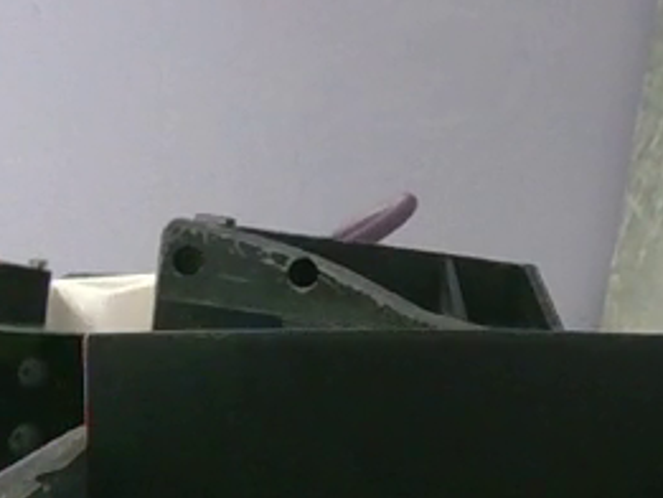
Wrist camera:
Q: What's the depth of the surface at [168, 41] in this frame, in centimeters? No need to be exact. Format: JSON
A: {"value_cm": 84}
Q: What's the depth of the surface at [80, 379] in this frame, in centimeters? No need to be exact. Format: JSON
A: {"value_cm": 32}
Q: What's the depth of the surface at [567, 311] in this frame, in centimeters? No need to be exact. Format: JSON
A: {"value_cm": 91}
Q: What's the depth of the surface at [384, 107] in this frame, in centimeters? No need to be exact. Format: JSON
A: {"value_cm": 86}
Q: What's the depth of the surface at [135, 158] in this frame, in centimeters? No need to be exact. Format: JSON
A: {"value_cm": 87}
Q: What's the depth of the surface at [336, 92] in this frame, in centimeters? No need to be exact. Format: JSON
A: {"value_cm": 86}
